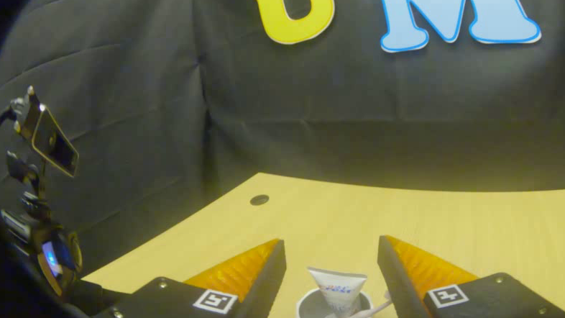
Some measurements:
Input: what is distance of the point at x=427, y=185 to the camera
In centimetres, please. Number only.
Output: 50.0
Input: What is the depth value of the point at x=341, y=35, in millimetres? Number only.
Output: 516
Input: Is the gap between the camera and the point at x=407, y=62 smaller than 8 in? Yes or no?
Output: No
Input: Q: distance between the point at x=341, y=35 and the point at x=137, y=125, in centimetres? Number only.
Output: 78.8
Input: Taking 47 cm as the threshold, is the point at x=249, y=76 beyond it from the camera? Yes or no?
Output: Yes
